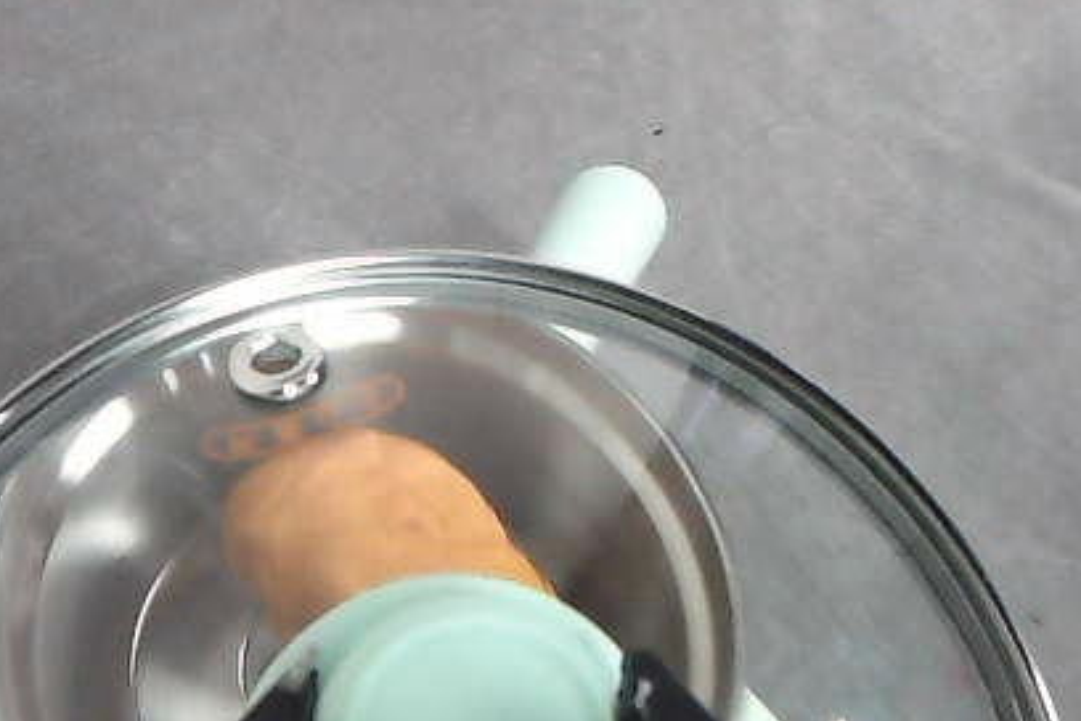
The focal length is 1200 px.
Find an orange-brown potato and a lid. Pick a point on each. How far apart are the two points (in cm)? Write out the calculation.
Orange-brown potato: at (353, 510), depth: about 17.7 cm
Lid: at (282, 443), depth: about 18.2 cm
Gap in the image plane: about 1.5 cm
Depth gap = 18.2 - 17.7 = 0.5 cm
Straight-line distance = sqrt(gap in the image plane^2 + depth gap^2) = sqrt(1.5^2 + 0.5^2) = 1.6 cm
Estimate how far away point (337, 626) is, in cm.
12.0
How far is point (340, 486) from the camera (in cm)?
18.0
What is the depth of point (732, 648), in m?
0.180
